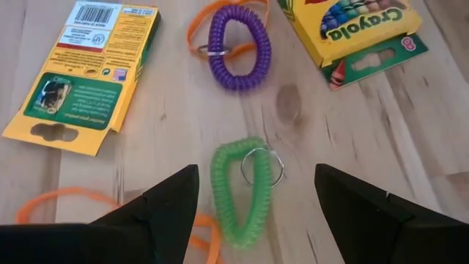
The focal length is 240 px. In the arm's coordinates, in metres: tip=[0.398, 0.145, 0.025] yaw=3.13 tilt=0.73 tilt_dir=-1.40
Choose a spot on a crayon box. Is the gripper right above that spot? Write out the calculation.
Crayon box: pixel (75, 105)
Going straight down, the gripper lands at: (265, 180)
Error right in the image ≈ -0.125 m
Error up in the image ≈ 0.051 m
Image right, in the arm's axes = (cos(yaw), sin(yaw)) = (cos(3.13), sin(3.13)) = (-1.000, 0.012)
Image up, in the arm's axes = (-sin(yaw), cos(yaw)) = (-0.012, -1.000)
Move = error right × image right + error up × image up = -0.125 × (-1.000, 0.012) + 0.051 × (-0.012, -1.000) = (0.124, -0.052) m
Target = tip + move = (0.398, 0.145) + (0.124, -0.052) = (0.522, 0.093) m
Distance to move = √(0.124² + (-0.052)²) = 0.134 m
Lined up (within 0.02 m)? 0.134 ≥ 0.02, so no
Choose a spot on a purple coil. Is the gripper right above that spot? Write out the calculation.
Purple coil: pixel (239, 83)
Going straight down, the gripper lands at: (265, 180)
Error right in the image ≈ -0.015 m
Error up in the image ≈ 0.063 m
Image right, in the arm's axes = (cos(yaw), sin(yaw)) = (cos(3.13), sin(3.13)) = (-1.000, 0.012)
Image up, in the arm's axes = (-sin(yaw), cos(yaw)) = (-0.012, -1.000)
Move = error right × image right + error up × image up = -0.015 × (-1.000, 0.012) + 0.063 × (-0.012, -1.000) = (0.014, -0.063) m
Target = tip + move = (0.398, 0.145) + (0.014, -0.063) = (0.412, 0.082) m
Distance to move = √(0.014² + (-0.063)²) = 0.065 m
Lined up (within 0.02 m)? 0.065 ≥ 0.02, so no
